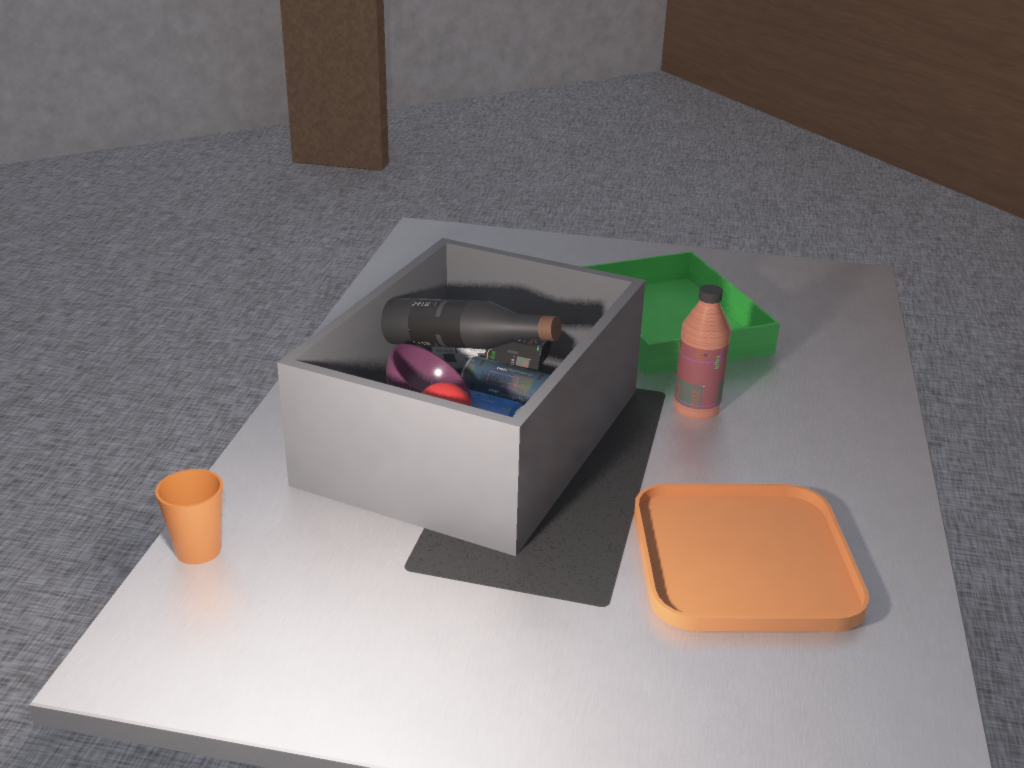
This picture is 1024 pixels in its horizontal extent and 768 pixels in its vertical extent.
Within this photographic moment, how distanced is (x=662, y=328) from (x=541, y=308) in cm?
25.8

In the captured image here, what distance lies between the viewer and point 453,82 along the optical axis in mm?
5007

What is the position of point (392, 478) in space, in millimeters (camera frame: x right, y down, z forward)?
(-135, 107, 1297)

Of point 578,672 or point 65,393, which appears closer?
point 578,672

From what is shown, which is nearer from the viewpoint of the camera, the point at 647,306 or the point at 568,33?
the point at 647,306

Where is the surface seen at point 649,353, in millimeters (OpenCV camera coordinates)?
(193, -43, 1609)

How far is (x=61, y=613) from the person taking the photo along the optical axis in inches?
84.70

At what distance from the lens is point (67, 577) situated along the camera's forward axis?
7.349 ft

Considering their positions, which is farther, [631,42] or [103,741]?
[631,42]

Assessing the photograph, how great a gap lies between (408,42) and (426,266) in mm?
3521

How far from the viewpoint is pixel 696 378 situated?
1.500 meters

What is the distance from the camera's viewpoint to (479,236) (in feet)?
6.708

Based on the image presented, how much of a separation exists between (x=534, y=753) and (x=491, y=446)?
0.325 metres

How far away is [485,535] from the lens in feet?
4.187

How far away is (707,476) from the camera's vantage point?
1.415m

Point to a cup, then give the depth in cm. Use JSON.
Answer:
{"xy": [195, 520], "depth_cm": 121.0}

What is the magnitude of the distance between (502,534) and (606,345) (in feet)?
0.935

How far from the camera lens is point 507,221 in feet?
12.652
